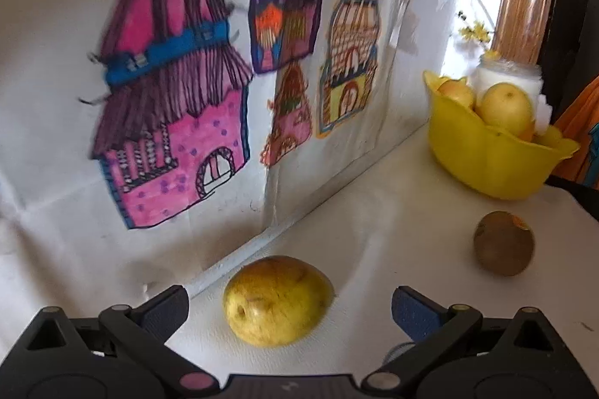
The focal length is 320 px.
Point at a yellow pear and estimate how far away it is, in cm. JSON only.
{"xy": [276, 300], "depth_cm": 15.3}
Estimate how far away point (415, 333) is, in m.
0.111
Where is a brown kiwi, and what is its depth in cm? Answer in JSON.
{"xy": [503, 243], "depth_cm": 22.0}
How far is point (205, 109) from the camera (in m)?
0.133
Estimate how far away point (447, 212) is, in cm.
30.0
